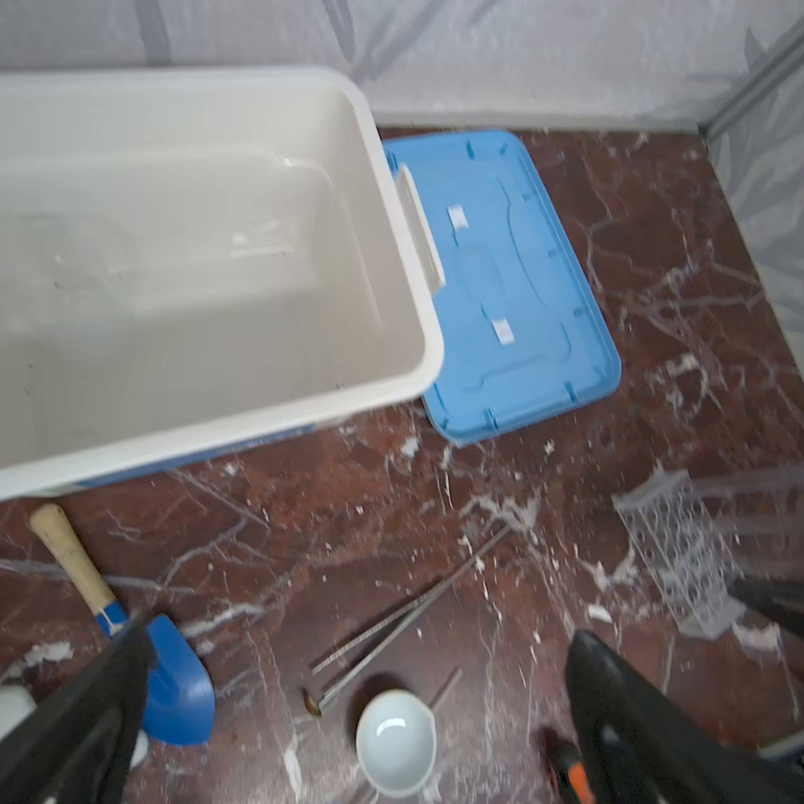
What horizontal direction in the frame should the thin metal rod at pixel <320, 705> be shifted so that it lines up with the gripper? right
The white bin at pixel <92, 275> stays put; if you carried the thin metal rod at pixel <320, 705> there, would you move it right or left across the image? left
up or down in the image to move the gripper away from the thin metal rod at pixel <320, 705>? up
